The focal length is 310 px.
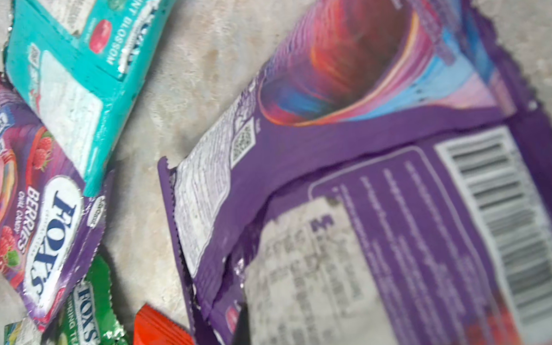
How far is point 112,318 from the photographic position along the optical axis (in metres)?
0.215

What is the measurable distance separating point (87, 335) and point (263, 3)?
0.762ft

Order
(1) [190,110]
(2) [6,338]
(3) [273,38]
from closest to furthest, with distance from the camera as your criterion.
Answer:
1. (3) [273,38]
2. (1) [190,110]
3. (2) [6,338]

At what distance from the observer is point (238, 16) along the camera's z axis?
15.3 centimetres

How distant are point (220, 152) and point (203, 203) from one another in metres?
0.022

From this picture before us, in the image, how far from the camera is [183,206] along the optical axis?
0.498ft

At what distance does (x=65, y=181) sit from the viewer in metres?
0.205

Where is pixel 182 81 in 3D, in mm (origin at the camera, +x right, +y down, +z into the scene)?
(-55, -50, 174)

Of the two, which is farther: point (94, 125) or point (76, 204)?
point (76, 204)

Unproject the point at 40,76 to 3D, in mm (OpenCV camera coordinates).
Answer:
(-152, -58, 189)

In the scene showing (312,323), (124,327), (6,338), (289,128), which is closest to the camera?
(312,323)

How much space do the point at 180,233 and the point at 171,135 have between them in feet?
0.195

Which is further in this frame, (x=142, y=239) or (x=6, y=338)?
(x=6, y=338)

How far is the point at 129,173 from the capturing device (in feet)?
0.671

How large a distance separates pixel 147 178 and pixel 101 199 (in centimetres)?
3.3

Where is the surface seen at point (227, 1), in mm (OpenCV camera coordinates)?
(-26, -84, 154)

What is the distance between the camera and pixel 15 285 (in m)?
0.237

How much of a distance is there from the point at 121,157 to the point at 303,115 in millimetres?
156

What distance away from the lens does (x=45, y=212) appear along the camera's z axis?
0.216 metres

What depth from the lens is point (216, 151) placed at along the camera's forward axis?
13.0 centimetres

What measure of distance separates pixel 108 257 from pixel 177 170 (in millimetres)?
110

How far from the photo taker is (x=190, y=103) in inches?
6.86

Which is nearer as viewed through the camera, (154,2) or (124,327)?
(154,2)
